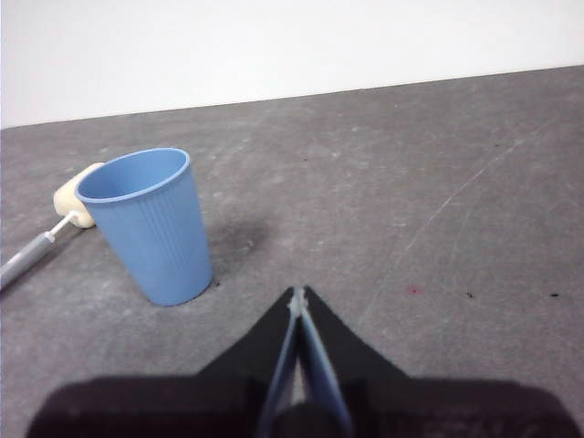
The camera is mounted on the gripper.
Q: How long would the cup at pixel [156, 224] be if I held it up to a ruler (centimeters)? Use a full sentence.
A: Along its longest axis, the cup at pixel [156, 224] measures 12 centimeters.
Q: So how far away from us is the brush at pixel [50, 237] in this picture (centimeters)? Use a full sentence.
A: The distance between the lens and the brush at pixel [50, 237] is 42 centimeters.
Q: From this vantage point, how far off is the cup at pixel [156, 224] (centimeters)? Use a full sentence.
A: Along the camera's viewing axis, the cup at pixel [156, 224] is 28 centimeters out.
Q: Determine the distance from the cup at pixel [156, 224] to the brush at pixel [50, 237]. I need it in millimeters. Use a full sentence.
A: The cup at pixel [156, 224] and the brush at pixel [50, 237] sit about 211 millimeters from each other.
